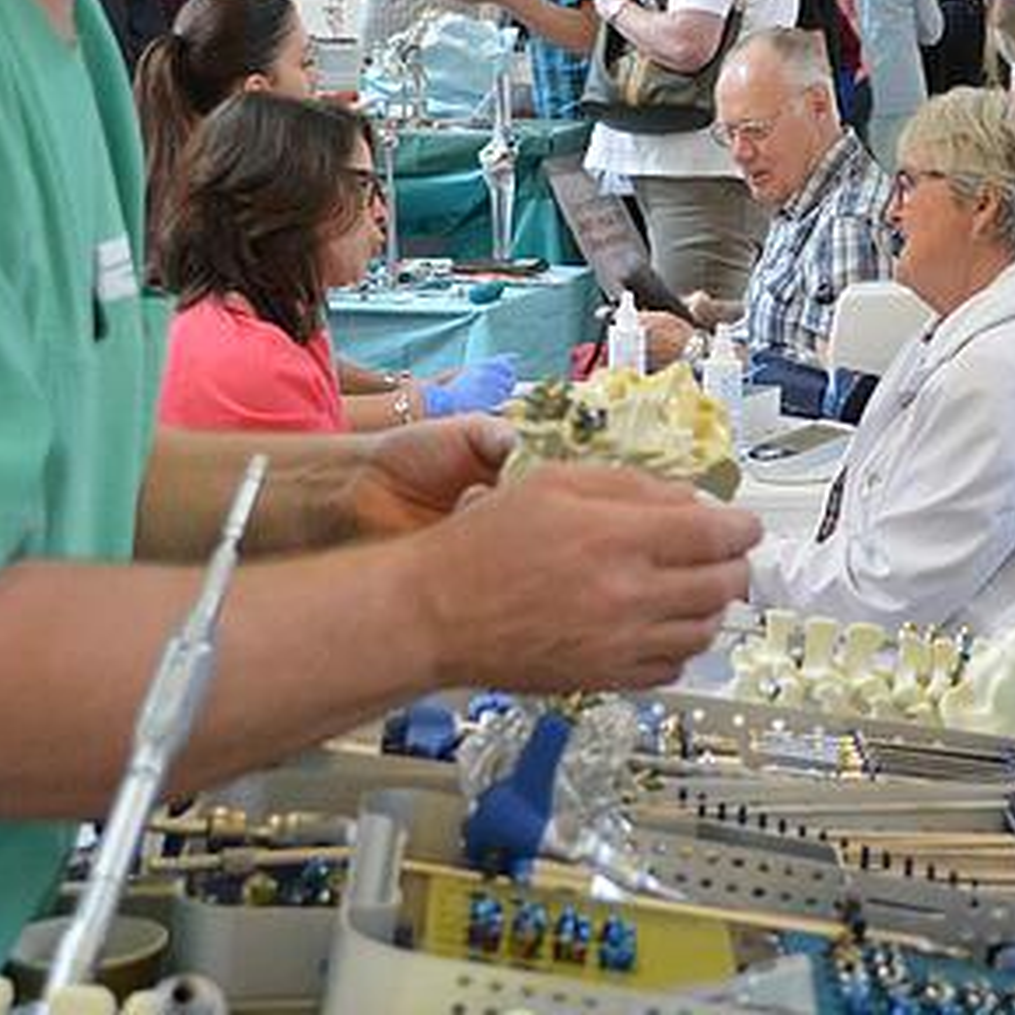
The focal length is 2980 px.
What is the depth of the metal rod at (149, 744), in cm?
119.5
